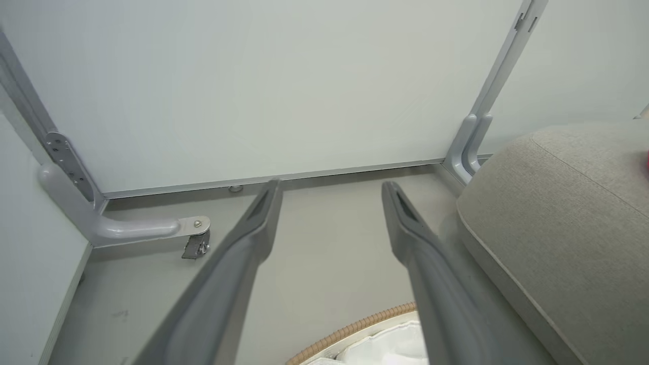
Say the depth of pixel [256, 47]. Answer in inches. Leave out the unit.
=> 17
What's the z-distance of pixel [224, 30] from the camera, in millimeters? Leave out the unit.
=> 402
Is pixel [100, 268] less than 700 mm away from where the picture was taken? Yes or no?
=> Yes.
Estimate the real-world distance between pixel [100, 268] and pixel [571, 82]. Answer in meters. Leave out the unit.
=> 1.35
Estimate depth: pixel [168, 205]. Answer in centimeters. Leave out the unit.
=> 62
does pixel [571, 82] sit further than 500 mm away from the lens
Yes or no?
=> Yes.
